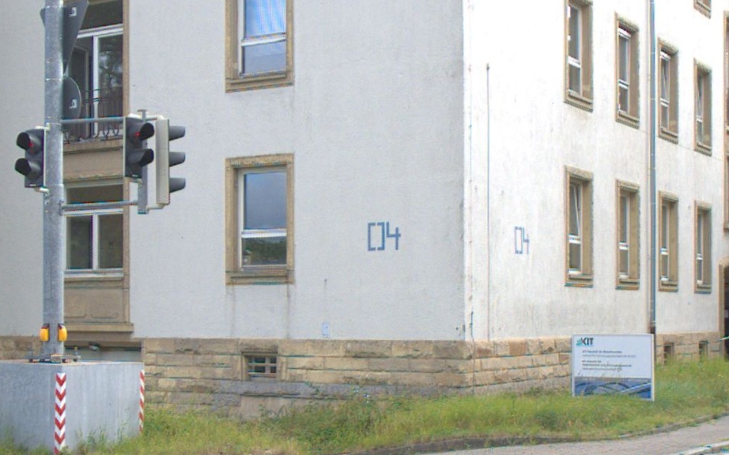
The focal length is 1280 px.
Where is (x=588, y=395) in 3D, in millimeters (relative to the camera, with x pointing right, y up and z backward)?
(3523, -2517, -20106)

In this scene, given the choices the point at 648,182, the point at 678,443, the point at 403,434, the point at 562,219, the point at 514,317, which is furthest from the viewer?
the point at 648,182

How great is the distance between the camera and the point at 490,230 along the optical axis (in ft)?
73.3

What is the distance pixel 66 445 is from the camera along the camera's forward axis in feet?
42.1

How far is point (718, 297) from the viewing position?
114 feet

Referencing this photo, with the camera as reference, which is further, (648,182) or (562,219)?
(648,182)

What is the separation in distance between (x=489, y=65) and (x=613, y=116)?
20.9 feet

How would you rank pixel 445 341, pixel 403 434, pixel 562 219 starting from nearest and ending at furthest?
pixel 403 434
pixel 445 341
pixel 562 219

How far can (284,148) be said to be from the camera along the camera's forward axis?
2338cm

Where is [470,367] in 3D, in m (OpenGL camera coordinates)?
(1.79, -2.25, -21.41)

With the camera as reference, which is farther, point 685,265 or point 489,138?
point 685,265

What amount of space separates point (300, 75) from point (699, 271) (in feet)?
49.4

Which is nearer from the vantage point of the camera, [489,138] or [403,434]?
[403,434]

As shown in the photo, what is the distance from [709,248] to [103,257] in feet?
52.9

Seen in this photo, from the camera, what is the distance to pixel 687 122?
32.6 meters

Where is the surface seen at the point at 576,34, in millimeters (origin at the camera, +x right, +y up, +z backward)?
(4397, 3818, -26990)

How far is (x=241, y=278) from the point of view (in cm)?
2372

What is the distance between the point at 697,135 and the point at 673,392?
15.3 meters

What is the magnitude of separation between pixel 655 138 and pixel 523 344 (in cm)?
889

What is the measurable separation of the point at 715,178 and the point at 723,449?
19.8m

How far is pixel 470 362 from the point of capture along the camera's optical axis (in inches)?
843

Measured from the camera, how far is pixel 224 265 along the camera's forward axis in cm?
2398

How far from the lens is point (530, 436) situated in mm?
16985
